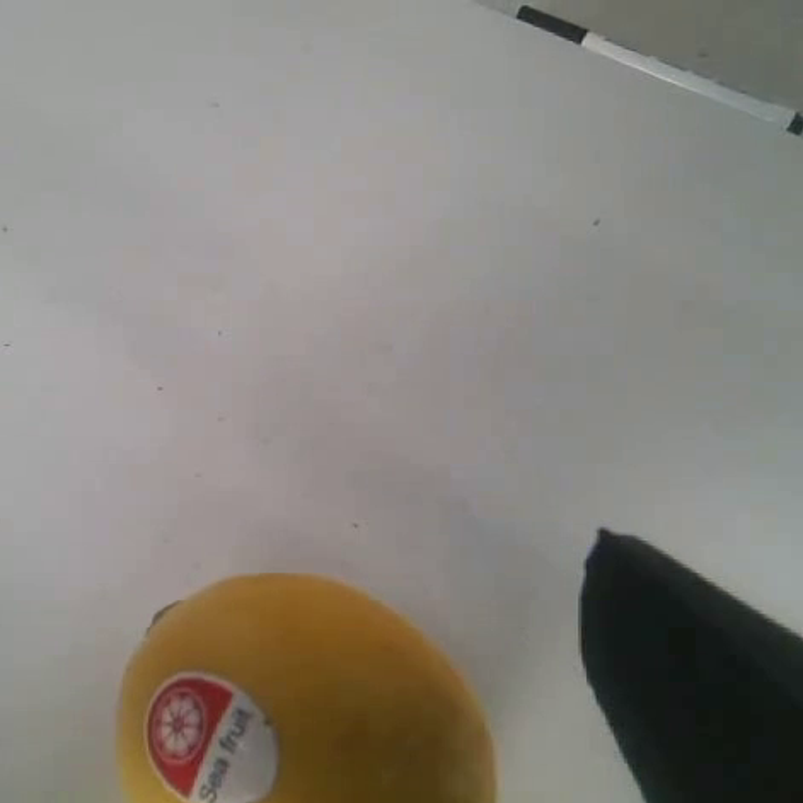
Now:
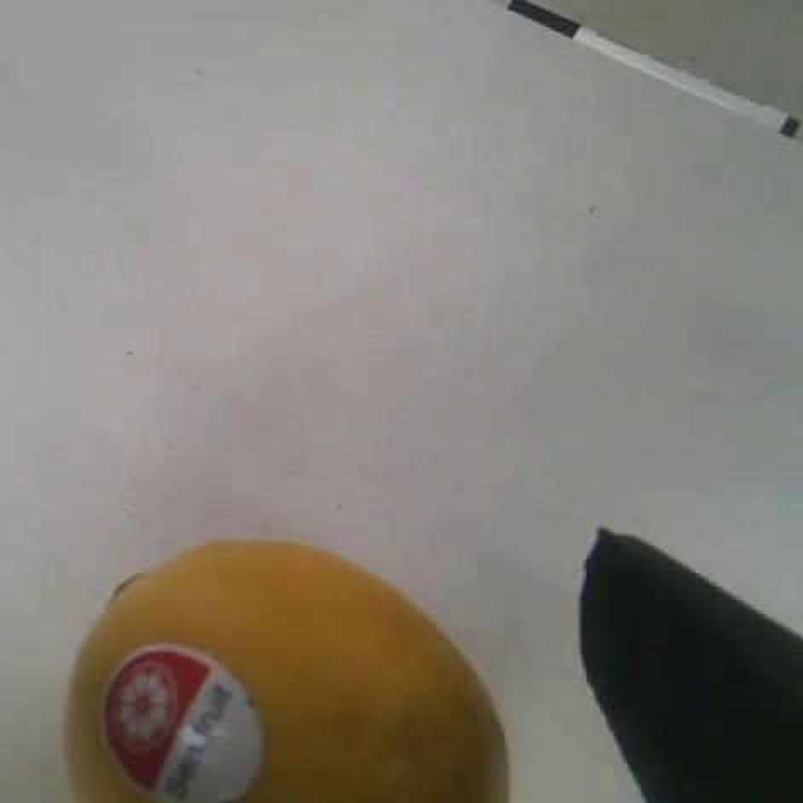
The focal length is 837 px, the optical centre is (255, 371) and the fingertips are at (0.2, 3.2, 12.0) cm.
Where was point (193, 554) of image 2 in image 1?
[219, 589]
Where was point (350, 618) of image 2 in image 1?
[354, 645]
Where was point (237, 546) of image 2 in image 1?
[257, 581]
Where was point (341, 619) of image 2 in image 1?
[346, 647]
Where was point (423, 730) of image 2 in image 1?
[416, 744]
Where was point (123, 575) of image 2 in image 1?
[158, 603]
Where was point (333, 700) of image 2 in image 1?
[337, 719]
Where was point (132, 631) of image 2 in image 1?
[168, 659]
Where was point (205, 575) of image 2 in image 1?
[229, 610]
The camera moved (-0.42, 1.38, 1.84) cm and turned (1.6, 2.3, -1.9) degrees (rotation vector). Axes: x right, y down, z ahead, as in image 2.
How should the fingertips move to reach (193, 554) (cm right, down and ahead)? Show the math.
Same point in image 1: (219, 589)
Lens distortion: small
With the camera's turn undone = (219, 589) rotated by (-1.6, -2.3, 1.9) degrees = (177, 613)
Disparity in y = 613 - 554 = 59 px
Pixels from centre = 613 - 371 = 242 px
Depth = (focal length · move down - pixels from centre · move ahead) / disparity = (837 · 1.38 - 242 · 1.84) / 59 = (1155.06 - 445.28) / 59 = 709.78 / 59 = 12.0 cm
Right of the camera = (x - centre x) · depth / focal length = (193 - 255) · 12.0 / 837 = -0.9 cm
Down from the camera = (y - centre y) · depth / focal length = (554 - 371) · 12.0 / 837 = 2.6 cm
Offset = (right, down, depth) - fingertips = (-0.9, 2.6, 12.0) - (0.2, 3.2, 12.0) = (-1.1, -0.6, 0.0) cm
Between the fingers? yes
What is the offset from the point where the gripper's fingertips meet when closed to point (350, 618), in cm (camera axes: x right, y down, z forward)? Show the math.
Same point in image 1: (354, 645)
Lens distortion: small
With the camera's turn undone = (354, 645) rotated by (-1.6, -2.3, 1.9) degrees = (311, 673)
Disparity in y = 673 - 618 = 55 px
Pixels from centre = 673 - 371 = 302 px
Depth = (focal length · move down - pixels from centre · move ahead) / disparity = (837 · 1.38 - 302 · 1.84) / 55 = (1155.06 - 555.68) / 55 = 599.38 / 55 = 10.9 cm
Right of the camera = (x - centre x) · depth / focal length = (350 - 255) · 10.9 / 837 = 1.2 cm
Down from the camera = (y - centre y) · depth / focal length = (618 - 371) · 10.9 / 837 = 3.2 cm
Offset = (right, down, depth) - fingertips = (1.2, 3.2, 10.9) - (0.2, 3.2, 12.0) = (1.0, 0.0, -1.1) cm
Between the fingers? yes
